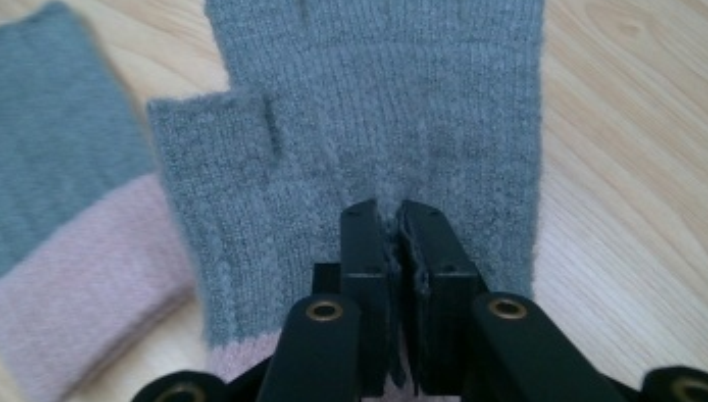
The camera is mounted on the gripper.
Depth-wise, which is further back, pixel x=672, y=247 or pixel x=382, y=362? Answer in JSON.

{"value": "pixel x=672, y=247"}

Along the viewing direction, how far away is pixel x=623, y=211 in millimeters? Answer in JSON.

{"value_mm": 190}

Give me the direct distance from pixel x=21, y=370 to pixel x=382, y=362. In millimeters, please. Answer in JSON.

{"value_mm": 160}

What's the depth of pixel x=621, y=262 in this frame in millimeters? Answer in JSON.

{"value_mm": 184}

Give the depth of pixel x=174, y=243 relative to the camera. In millimeters, please. Answer in JSON.

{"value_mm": 170}

Say the depth of pixel x=704, y=264. In millimeters, please. Answer in JSON.

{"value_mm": 185}

